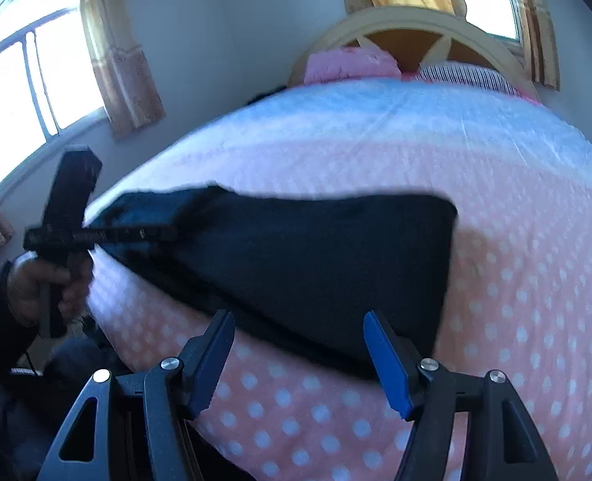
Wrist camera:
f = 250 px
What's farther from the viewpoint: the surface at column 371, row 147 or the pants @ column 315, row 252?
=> The surface at column 371, row 147 is the farther one.
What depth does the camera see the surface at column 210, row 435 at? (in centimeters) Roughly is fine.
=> It's roughly 11 cm from the lens.
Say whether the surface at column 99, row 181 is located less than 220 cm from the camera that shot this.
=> Yes
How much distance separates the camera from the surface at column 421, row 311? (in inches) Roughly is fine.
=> About 5 in from the camera.
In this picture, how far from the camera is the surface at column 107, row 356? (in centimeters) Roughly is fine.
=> Roughly 16 cm.
